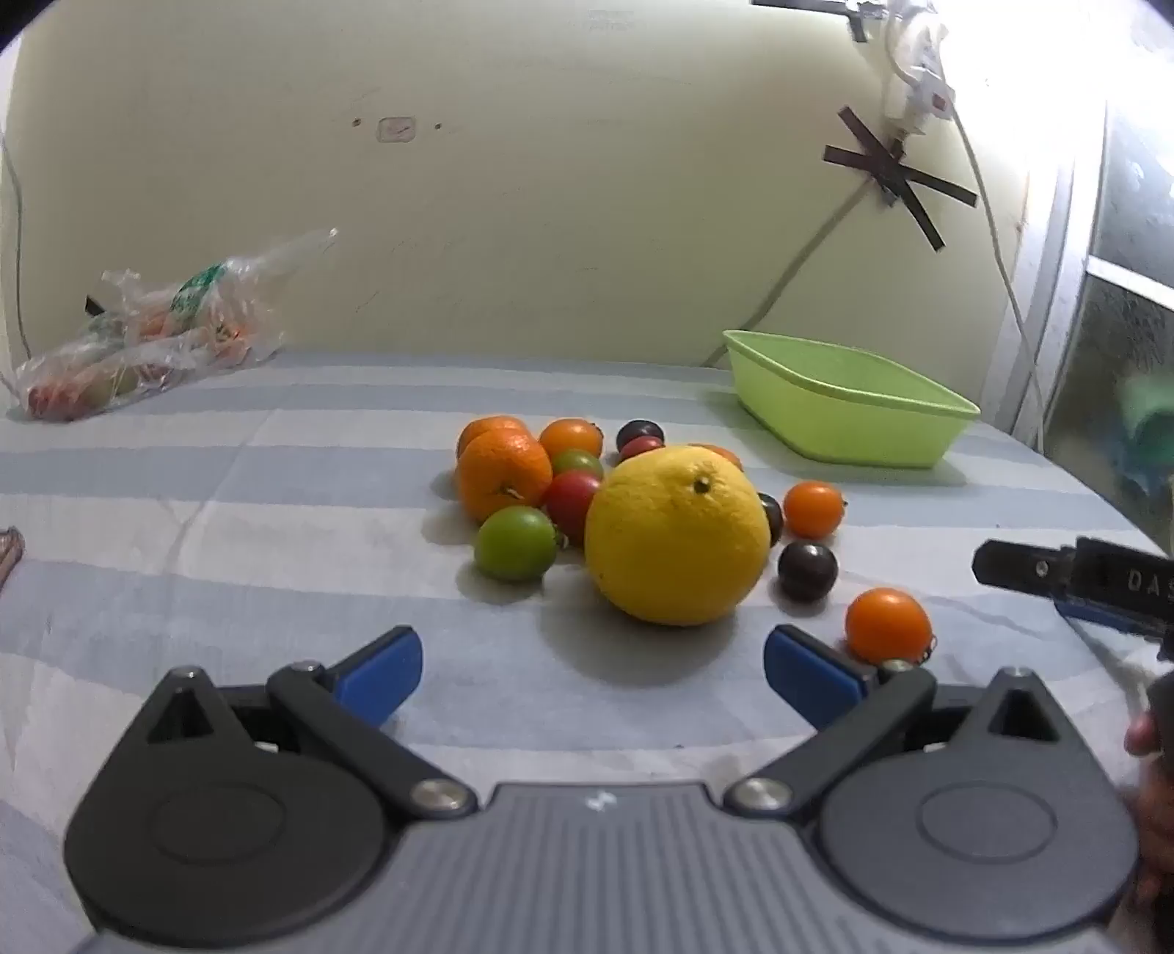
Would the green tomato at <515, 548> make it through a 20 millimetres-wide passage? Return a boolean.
false
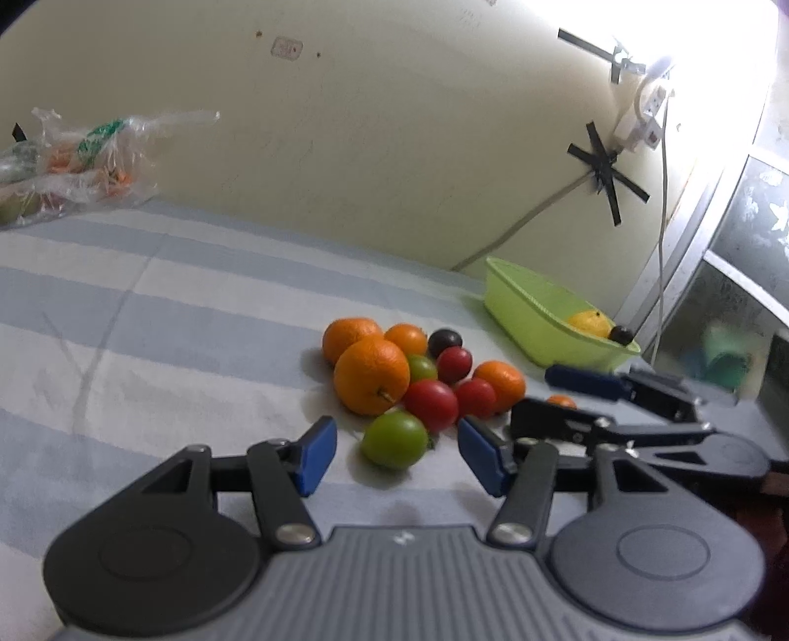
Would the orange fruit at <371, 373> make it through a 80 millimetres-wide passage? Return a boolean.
true
